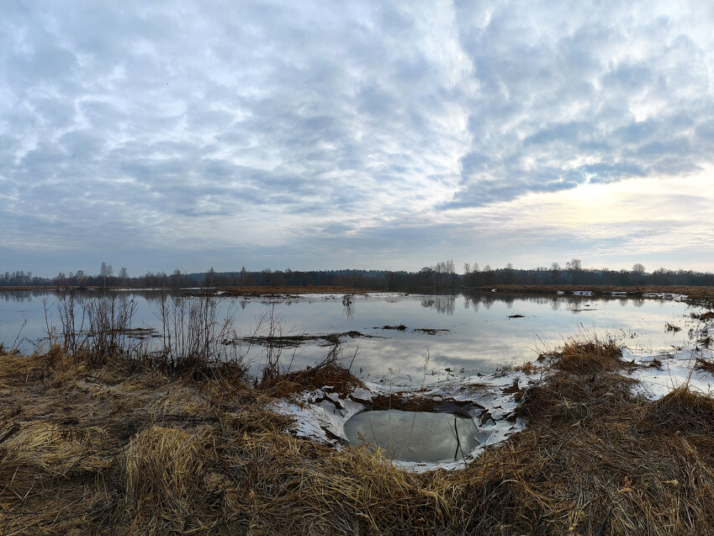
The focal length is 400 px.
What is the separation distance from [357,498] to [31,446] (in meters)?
3.21

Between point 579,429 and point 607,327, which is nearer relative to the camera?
point 579,429

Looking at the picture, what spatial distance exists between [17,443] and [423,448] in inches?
192

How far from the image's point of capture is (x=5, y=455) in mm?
3405

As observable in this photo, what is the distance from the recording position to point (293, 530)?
2.96m

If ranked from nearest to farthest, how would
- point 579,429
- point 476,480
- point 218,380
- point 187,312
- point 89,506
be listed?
point 89,506
point 476,480
point 579,429
point 218,380
point 187,312

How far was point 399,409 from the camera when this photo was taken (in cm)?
746

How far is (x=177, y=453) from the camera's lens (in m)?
3.48

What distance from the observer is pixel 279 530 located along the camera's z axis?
2942mm

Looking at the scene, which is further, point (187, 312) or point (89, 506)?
point (187, 312)

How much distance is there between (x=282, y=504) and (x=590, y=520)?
2.30m

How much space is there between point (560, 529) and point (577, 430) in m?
2.70

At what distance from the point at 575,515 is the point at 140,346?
869 cm

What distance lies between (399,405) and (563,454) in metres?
3.67

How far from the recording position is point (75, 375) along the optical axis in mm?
6714

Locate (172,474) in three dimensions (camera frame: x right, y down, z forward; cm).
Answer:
(-160, 178, 327)

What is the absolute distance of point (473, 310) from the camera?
30.7m

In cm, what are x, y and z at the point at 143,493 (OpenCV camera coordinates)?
(-177, 186, 311)

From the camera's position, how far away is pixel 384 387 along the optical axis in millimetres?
8774

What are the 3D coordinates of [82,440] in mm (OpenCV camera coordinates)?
(-2917, 1833, 3930)

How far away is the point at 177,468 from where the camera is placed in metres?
3.32

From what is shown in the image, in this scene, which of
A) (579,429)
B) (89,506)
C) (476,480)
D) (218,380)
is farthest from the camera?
(218,380)

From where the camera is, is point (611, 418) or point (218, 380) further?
point (218, 380)
